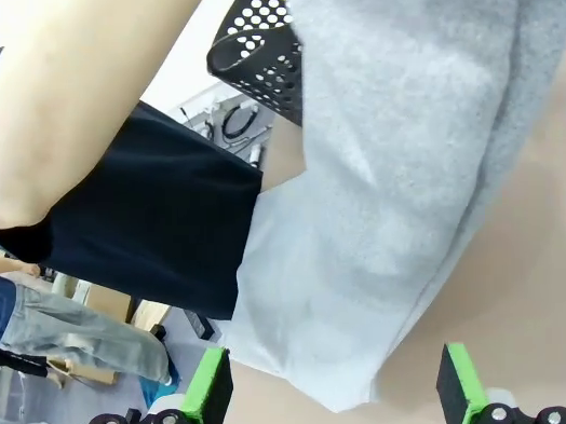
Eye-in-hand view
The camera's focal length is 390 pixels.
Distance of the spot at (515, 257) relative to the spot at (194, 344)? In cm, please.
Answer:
about 187.9 cm
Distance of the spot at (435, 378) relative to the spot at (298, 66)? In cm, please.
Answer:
about 41.0 cm
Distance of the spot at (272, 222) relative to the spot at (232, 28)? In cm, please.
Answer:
about 35.2 cm
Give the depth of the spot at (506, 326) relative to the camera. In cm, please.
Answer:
about 33.9 cm
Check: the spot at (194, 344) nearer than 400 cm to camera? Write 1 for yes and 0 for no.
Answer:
1
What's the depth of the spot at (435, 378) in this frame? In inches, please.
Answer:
about 14.3 in
